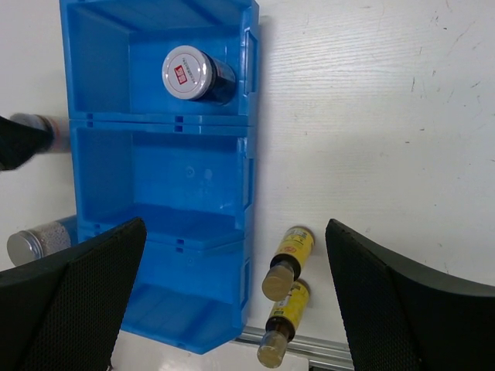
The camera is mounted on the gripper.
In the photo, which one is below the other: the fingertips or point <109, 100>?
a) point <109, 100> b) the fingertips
b)

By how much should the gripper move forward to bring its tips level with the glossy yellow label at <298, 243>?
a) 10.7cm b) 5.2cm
a)

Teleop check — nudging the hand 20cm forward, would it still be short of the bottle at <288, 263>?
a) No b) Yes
a)

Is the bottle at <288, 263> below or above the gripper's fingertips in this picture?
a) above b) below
b)

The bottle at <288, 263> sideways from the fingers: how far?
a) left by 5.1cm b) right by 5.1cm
b)

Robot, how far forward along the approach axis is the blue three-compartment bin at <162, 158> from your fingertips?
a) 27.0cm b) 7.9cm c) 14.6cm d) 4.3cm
a)

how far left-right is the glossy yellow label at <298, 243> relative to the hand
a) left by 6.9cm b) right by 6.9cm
b)

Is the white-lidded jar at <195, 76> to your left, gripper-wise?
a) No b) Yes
b)

